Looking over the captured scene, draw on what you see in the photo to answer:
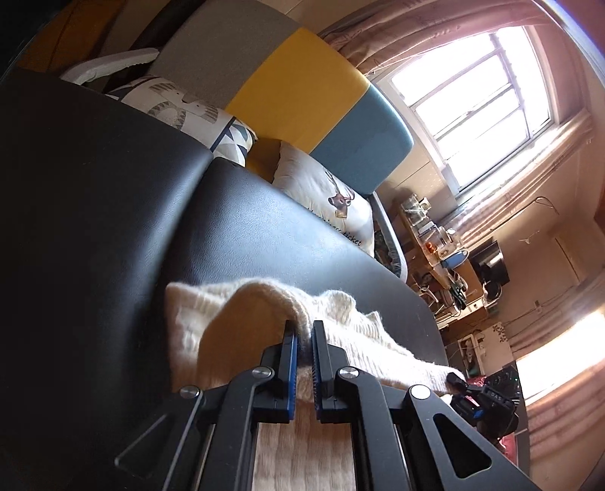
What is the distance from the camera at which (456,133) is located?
109.4 centimetres

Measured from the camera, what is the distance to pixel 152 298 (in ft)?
0.578

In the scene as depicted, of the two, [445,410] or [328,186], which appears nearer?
[445,410]

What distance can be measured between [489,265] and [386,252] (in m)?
1.990

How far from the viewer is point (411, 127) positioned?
1070mm

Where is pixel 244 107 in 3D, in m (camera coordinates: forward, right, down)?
(0.681, -0.208, -0.564)

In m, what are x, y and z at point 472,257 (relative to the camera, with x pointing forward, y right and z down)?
(1.981, 1.830, -0.063)

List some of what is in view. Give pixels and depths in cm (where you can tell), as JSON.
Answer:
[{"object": "cluttered desk", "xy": [453, 264], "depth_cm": 179.3}, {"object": "cream knitted sweater", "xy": [362, 340]}]

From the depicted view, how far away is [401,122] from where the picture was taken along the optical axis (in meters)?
0.841

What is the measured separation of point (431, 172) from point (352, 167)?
2.457 ft

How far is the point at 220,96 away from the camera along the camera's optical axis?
0.628 metres

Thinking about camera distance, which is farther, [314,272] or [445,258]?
[445,258]

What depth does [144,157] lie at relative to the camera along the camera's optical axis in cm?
23.3

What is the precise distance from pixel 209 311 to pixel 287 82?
0.838 m

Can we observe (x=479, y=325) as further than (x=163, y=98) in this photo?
Yes

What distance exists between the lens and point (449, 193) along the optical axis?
1.418m

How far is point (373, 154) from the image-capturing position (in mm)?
908

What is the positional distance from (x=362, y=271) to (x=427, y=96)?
121.8cm
